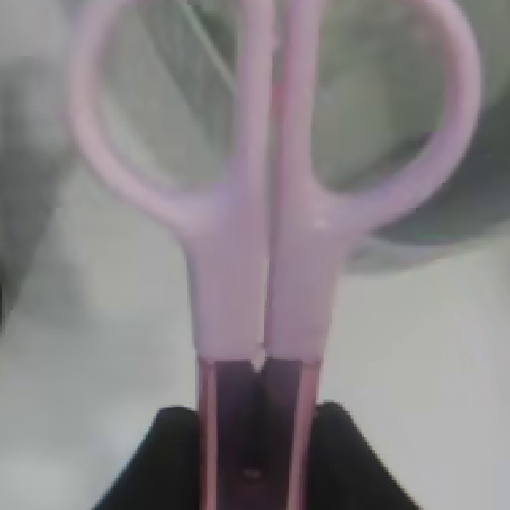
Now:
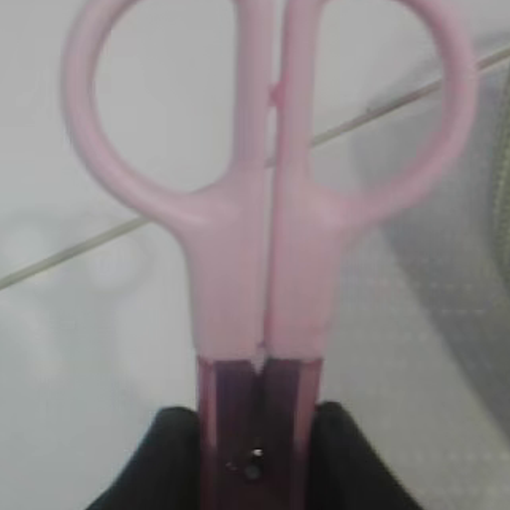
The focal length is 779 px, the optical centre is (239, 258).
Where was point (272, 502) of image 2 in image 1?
moved
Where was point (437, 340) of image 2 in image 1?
out of view
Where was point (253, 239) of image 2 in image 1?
moved
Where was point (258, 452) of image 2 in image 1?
moved
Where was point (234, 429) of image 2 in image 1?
moved
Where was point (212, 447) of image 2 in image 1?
moved
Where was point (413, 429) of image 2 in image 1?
[19, 70]
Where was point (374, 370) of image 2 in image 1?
out of view
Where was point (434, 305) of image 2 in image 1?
out of view
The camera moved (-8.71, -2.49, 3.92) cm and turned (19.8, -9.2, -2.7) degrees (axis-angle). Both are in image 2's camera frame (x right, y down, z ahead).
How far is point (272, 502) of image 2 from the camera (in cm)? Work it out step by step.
In image 1: it moved, so can't triangulate
Estimated depth ≈ 11.0 cm
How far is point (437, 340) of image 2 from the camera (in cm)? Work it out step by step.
In image 1: out of view, so can't triangulate
Estimated depth ≈ 27.0 cm
